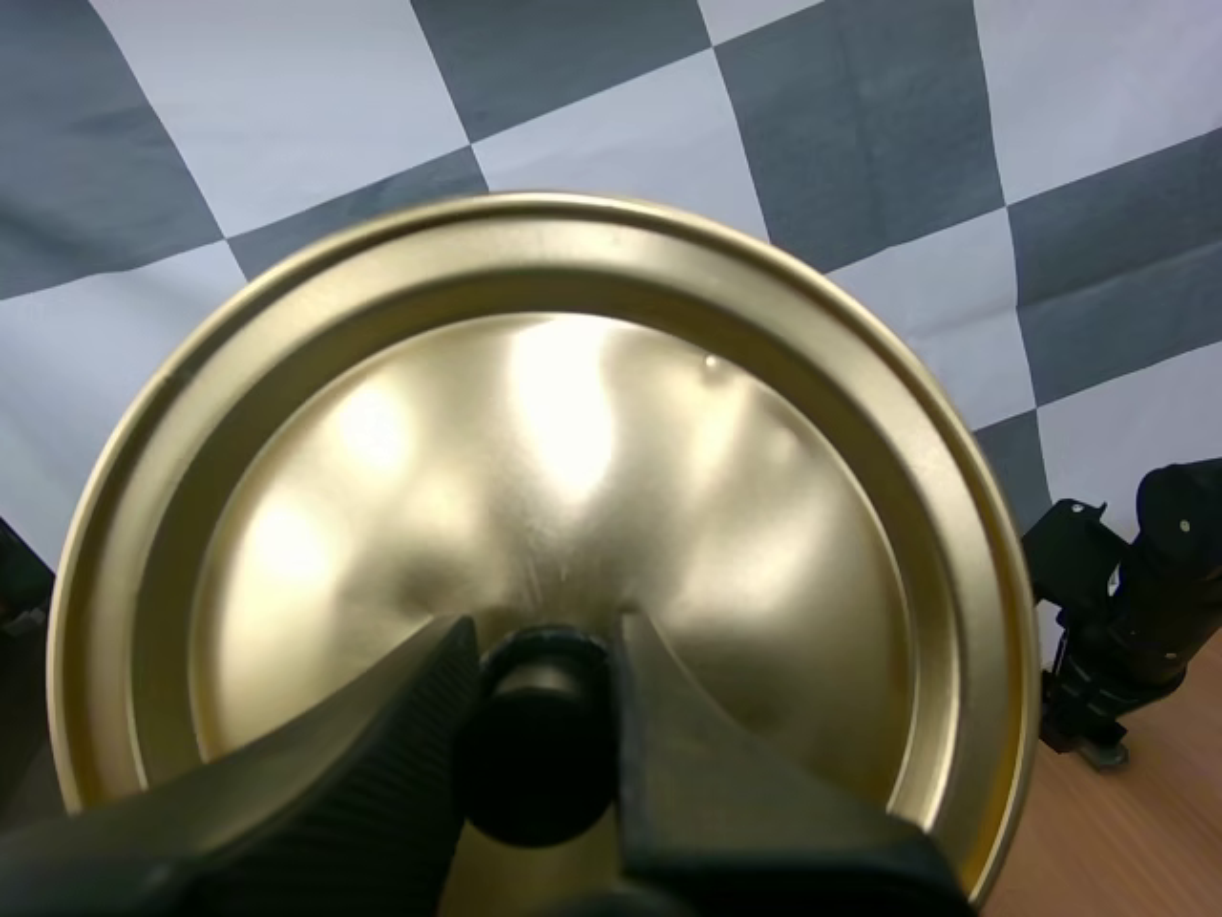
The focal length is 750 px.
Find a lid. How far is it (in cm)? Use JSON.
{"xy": [516, 409], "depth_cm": 15.1}
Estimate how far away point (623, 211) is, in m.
0.146
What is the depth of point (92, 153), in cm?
42.1
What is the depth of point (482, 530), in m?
0.149
